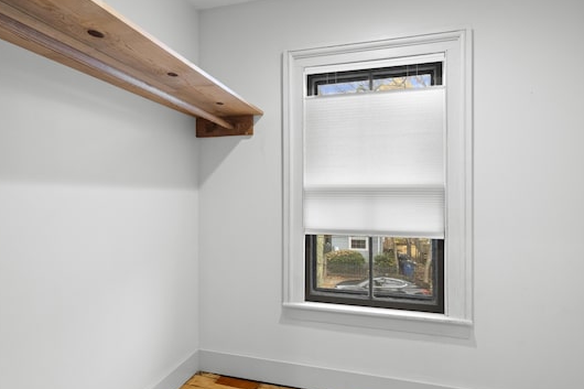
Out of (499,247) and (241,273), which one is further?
(241,273)

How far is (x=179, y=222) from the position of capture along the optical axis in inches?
90.2

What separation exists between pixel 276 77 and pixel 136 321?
1.71 metres

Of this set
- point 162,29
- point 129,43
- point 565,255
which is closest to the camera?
point 129,43

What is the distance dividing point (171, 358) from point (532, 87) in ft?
8.75

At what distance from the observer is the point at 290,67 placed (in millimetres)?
2286

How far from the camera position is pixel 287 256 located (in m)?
2.28

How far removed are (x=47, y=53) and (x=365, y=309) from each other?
2.05m

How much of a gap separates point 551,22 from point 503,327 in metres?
1.68

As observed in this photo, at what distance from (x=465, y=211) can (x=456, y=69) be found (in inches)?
32.0

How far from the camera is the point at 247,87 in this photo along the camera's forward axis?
239 centimetres

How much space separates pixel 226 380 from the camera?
2340 millimetres

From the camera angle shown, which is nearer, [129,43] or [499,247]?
[129,43]

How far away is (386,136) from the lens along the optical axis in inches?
83.6

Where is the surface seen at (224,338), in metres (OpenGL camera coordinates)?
(-0.48, -1.02, -2.43)

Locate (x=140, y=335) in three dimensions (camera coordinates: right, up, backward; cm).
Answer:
(-84, -79, -194)

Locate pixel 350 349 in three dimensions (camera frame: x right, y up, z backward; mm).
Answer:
(374, -984, -2162)

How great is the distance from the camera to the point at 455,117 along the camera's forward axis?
1968 millimetres

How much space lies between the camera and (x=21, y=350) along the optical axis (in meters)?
1.31

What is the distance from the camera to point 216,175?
246 centimetres

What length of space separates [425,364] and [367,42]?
1979 mm

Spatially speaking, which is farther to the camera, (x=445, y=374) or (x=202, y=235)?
(x=202, y=235)

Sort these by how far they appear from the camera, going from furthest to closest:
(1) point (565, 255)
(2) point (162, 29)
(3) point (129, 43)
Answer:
(2) point (162, 29) → (1) point (565, 255) → (3) point (129, 43)
